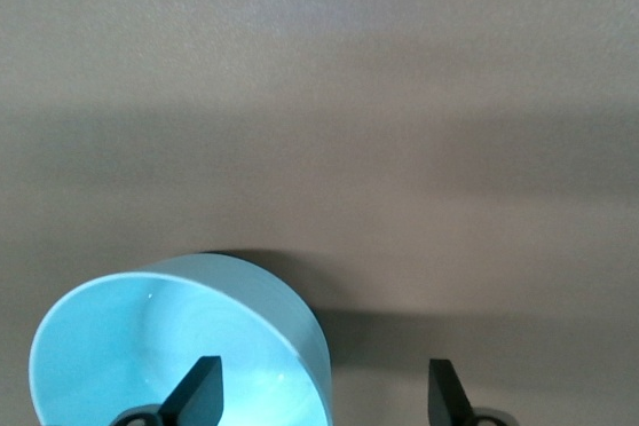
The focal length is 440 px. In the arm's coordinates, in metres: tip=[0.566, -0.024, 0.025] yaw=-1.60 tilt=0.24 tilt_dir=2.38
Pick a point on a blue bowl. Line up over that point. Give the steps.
Blue bowl: pixel (162, 385)
Where the gripper would land: (328, 376)
Offset right in the picture ~ -0.085 m
Offset up in the picture ~ -0.031 m
Picture right, in the arm's axes = (cos(yaw), sin(yaw)) = (cos(-1.60), sin(-1.60)) = (-0.029, -1.000)
Picture up, in the arm's axes = (-sin(yaw), cos(yaw)) = (1.000, -0.029)
Move = offset right * picture right + offset up * picture up = -0.085 * (-0.029, -1.000) + (-0.031) * (1.000, -0.029) = (-0.029, 0.086) m
New position = tip + move = (0.566, -0.024) + (-0.029, 0.086) = (0.537, 0.062) m
Distance to move = sqrt((-0.029)**2 + 0.086**2) = 0.091 m
Lined up already (within 0.02 m)? 0.091 >= 0.02, so no
